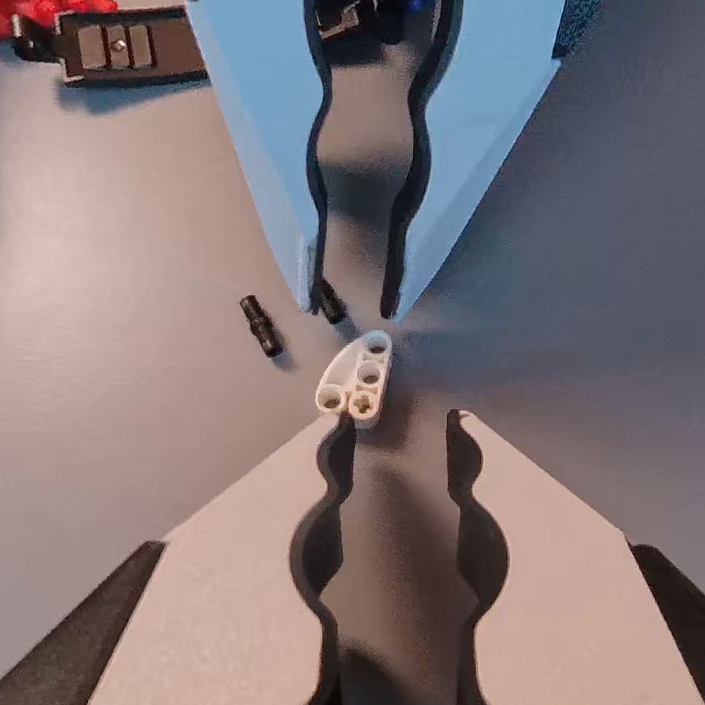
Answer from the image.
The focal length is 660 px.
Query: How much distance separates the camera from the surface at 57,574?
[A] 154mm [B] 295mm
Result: [A]
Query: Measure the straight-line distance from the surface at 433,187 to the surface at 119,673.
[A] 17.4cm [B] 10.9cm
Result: [B]
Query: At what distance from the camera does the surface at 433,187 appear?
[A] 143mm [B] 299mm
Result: [A]
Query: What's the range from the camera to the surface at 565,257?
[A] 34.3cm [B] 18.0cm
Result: [B]
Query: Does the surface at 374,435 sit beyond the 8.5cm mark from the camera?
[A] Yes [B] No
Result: [A]
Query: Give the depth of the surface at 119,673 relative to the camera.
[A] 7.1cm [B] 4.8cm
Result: [A]
